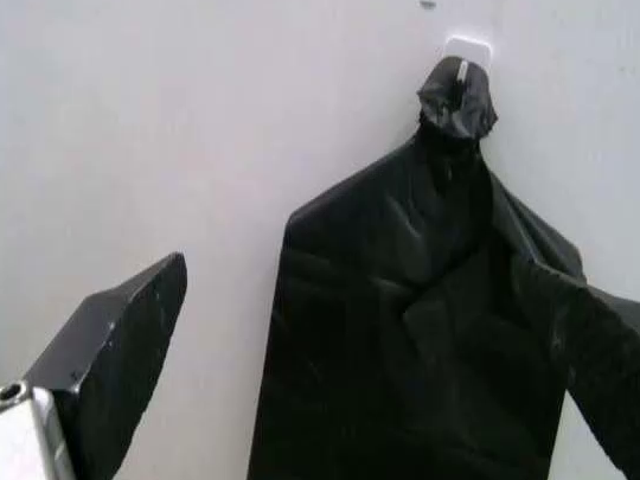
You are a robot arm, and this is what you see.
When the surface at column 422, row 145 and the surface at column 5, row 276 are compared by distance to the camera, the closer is the surface at column 422, row 145.
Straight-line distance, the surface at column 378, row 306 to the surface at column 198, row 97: 32 cm.
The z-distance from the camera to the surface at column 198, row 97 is 51 cm.
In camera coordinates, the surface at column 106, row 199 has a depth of 57 cm.
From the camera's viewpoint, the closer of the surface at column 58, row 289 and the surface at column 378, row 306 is the surface at column 378, row 306.
